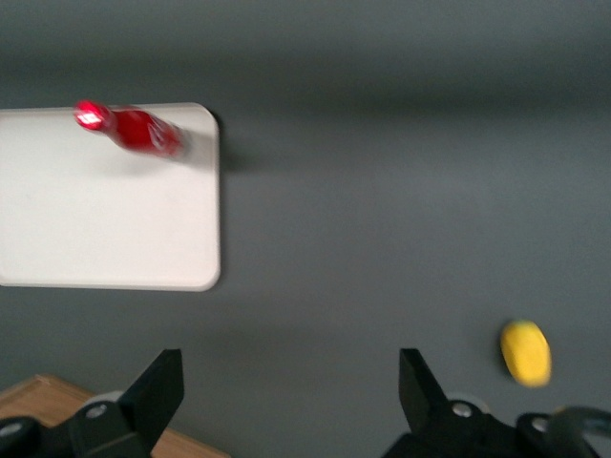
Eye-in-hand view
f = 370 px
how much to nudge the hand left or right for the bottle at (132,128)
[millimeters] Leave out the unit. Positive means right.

-181

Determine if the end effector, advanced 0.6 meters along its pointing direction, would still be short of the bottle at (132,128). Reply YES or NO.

NO

